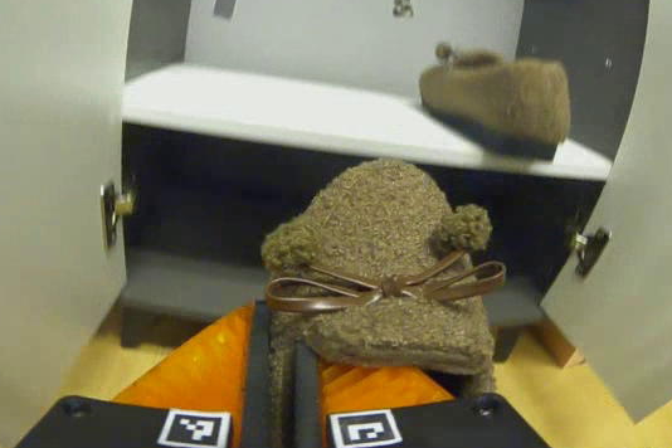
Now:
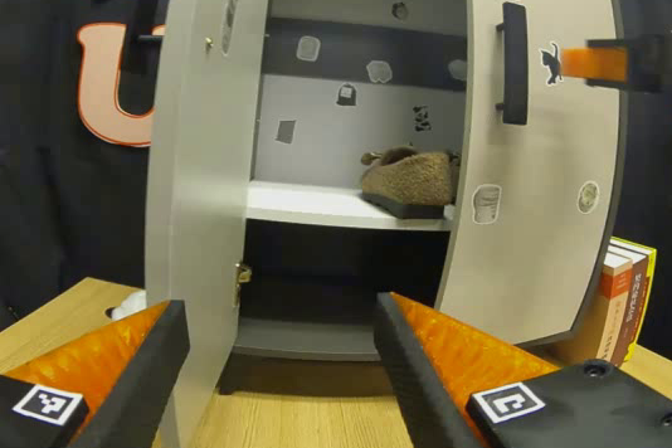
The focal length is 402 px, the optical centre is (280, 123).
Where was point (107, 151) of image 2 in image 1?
hidden
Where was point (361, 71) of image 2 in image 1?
out of view
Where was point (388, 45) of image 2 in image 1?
out of view
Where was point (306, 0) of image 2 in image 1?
out of view
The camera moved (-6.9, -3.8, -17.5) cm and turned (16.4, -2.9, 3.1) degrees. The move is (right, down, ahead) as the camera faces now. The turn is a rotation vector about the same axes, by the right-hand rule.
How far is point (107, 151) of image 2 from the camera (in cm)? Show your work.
Same point in image 1: hidden, so can't triangulate
Depth by eye ≈ 92.1 cm
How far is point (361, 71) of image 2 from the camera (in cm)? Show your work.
Same point in image 1: out of view, so can't triangulate
Depth by eye ≈ 74.6 cm
